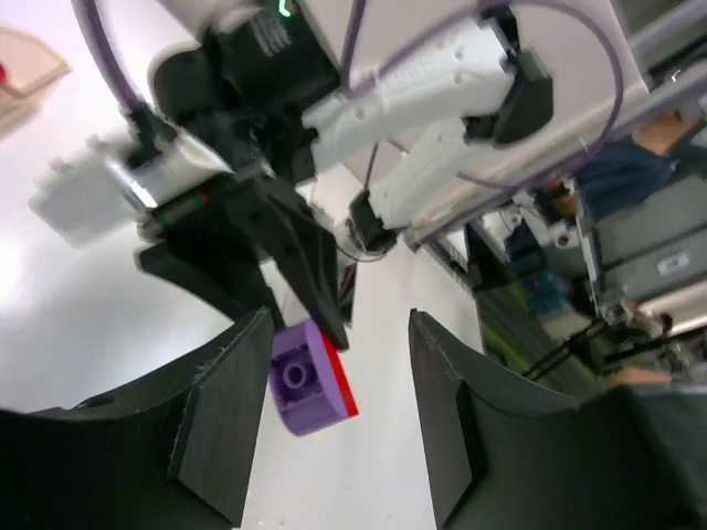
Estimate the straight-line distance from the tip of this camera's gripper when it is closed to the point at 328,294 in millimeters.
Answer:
125

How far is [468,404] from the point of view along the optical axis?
0.243 ft

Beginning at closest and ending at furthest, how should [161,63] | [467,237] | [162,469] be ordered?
[162,469]
[161,63]
[467,237]

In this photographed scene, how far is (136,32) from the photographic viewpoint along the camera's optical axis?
614 mm

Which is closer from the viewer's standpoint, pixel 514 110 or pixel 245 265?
pixel 245 265

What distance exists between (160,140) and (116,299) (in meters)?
0.297

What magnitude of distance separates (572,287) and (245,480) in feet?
16.790

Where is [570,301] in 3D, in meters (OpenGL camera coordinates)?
(2.307, -0.395, -4.667)

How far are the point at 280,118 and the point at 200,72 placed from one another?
2.13 inches

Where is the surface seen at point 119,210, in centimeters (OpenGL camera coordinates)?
(-9.3, 2.2, -16.9)

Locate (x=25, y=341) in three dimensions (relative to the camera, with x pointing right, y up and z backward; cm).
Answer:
(-26.4, -6.1, -34.1)

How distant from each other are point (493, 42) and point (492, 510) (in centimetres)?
35.3

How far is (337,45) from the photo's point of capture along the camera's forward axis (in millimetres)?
769

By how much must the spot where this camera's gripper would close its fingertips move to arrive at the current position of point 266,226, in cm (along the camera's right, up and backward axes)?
(-3.9, 3.8, -7.1)

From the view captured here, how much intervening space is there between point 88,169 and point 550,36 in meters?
0.787

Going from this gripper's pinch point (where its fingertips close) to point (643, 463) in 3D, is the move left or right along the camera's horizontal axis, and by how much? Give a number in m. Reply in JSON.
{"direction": "right", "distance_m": 0.029}

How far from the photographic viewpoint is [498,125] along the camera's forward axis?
40.0 centimetres

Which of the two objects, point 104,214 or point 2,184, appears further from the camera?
point 2,184

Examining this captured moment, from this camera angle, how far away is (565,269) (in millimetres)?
4606

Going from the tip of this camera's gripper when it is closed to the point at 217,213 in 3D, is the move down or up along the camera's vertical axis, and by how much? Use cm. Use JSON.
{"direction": "up", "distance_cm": 4.5}

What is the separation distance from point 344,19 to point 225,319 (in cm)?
55.5

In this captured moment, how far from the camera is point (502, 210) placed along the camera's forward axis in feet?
5.171

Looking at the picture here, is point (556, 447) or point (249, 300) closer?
point (556, 447)

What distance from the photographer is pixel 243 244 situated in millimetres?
264

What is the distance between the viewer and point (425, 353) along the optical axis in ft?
0.380

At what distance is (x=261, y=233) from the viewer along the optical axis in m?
0.222

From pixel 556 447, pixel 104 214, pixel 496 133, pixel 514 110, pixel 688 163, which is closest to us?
pixel 556 447
